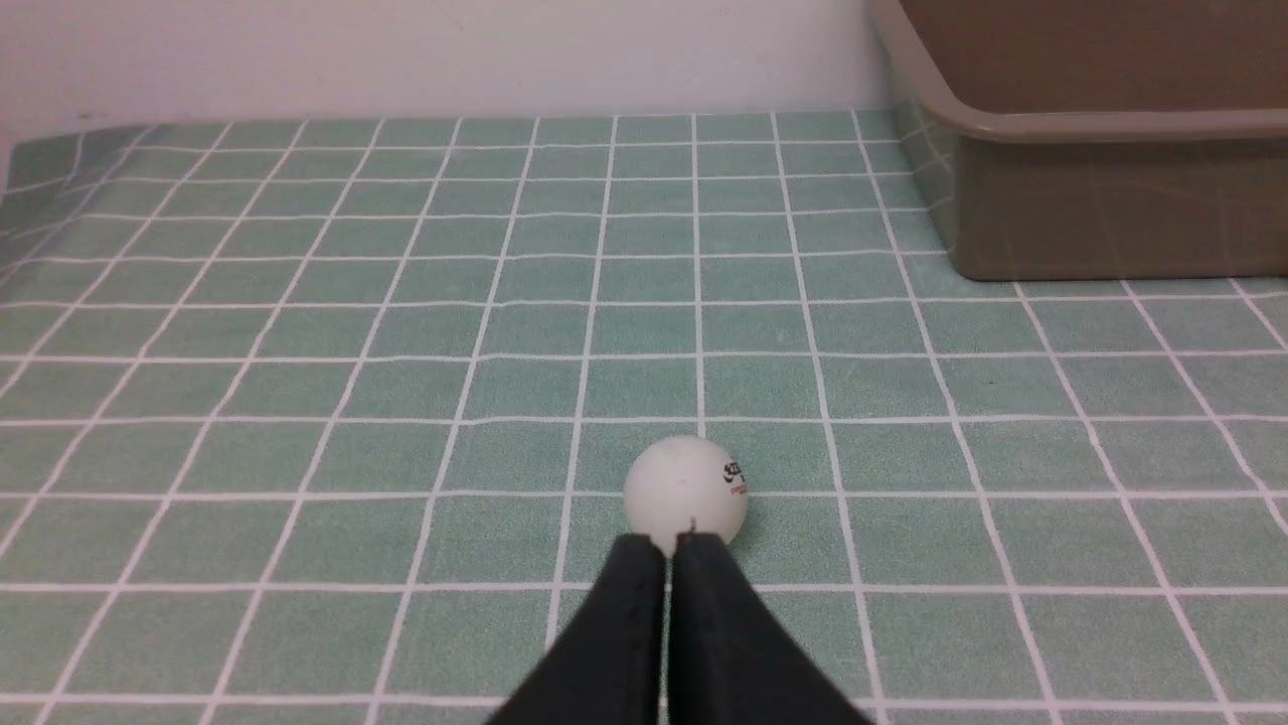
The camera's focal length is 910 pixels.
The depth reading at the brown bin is 325 millimeters.
